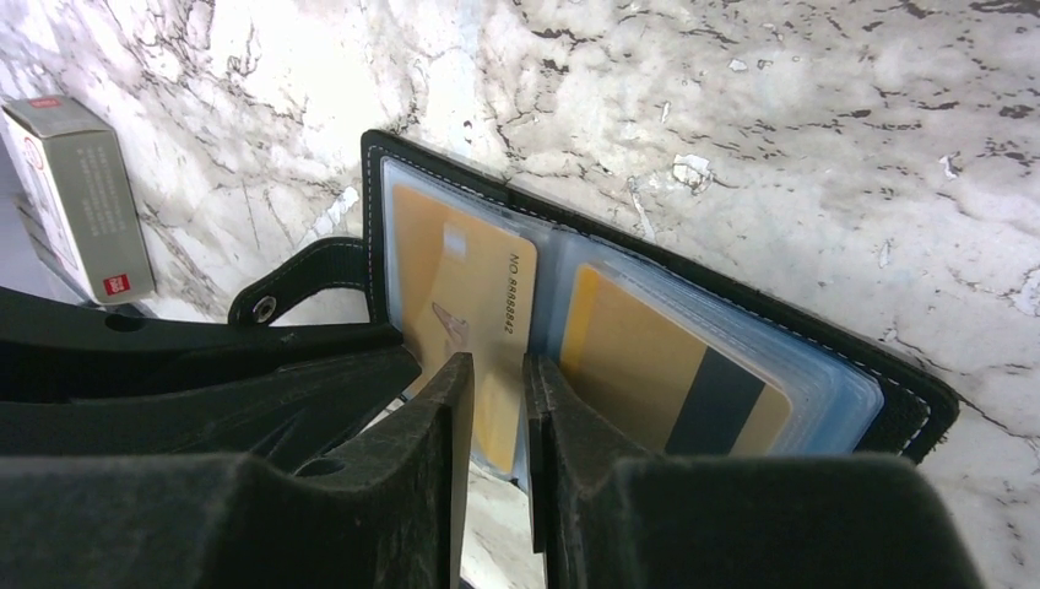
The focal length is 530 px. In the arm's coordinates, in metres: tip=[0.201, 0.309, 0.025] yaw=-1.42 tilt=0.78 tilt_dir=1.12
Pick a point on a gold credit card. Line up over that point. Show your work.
Gold credit card: pixel (472, 295)
Going straight down, the gripper lands at: (510, 355)
Gap right in the picture: about -0.014 m
Gap up in the picture: about 0.015 m
Picture right, in the arm's axes = (cos(yaw), sin(yaw)) = (cos(-1.42), sin(-1.42)) = (0.150, -0.989)
Picture up, in the arm's axes = (-sin(yaw), cos(yaw)) = (0.989, 0.150)
Move = gap right * picture right + gap up * picture up = -0.014 * (0.150, -0.989) + 0.015 * (0.989, 0.150) = (0.013, 0.016) m
Goal = tip + move = (0.201, 0.309) + (0.013, 0.016) = (0.214, 0.325) m
Length of the move = sqrt(0.013^2 + 0.016^2) = 0.021 m
Lined up already (within 0.02 m)? 0.021 >= 0.02, so no
